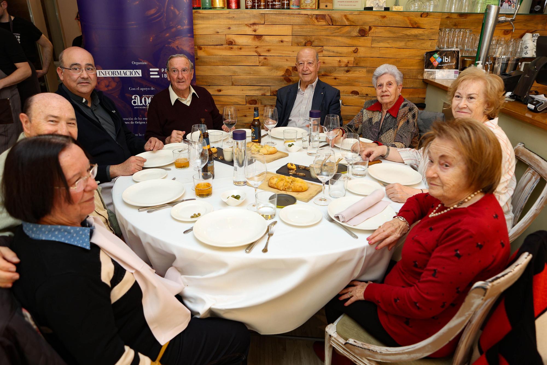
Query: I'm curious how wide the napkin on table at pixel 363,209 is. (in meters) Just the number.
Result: 0.07
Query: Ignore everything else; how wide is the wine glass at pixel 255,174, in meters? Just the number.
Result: 0.08
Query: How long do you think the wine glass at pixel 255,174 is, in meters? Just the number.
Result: 0.23
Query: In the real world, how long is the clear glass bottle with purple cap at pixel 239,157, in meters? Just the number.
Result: 0.24
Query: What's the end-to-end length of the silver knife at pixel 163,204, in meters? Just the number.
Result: 0.22
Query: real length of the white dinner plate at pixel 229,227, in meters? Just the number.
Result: 0.26
